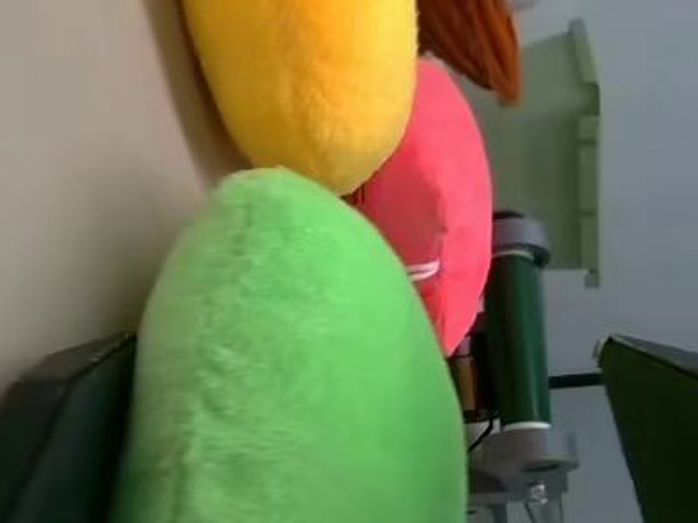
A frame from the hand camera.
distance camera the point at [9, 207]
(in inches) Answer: 3.4 inches.
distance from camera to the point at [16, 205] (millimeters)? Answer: 89 millimeters.
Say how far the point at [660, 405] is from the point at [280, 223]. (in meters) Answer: 0.054 meters.
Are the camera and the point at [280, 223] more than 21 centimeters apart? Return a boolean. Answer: False
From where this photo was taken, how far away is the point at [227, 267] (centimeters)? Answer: 8.3 centimeters.
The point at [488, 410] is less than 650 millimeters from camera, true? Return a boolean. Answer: True
